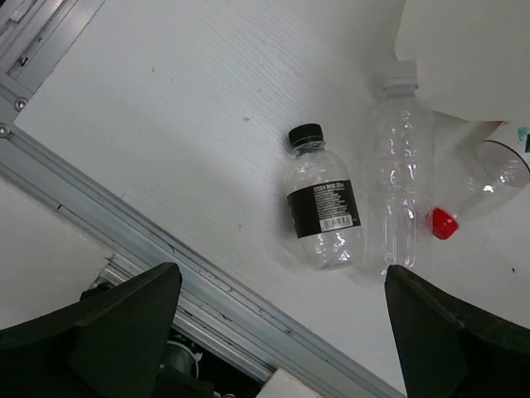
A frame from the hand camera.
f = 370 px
Q1. A robot computes the horizontal offset from the red cap at column 445, row 226 to the barcode in image pixels, with x increasing rightward. Is that offset positive or negative?
A1. Negative

Q2. If this image were projected onto a thin screen and watched from in front of the screen, would the short bottle at column 321, row 199 appear to the right or left of the red cap at column 445, row 226?
A2. Left

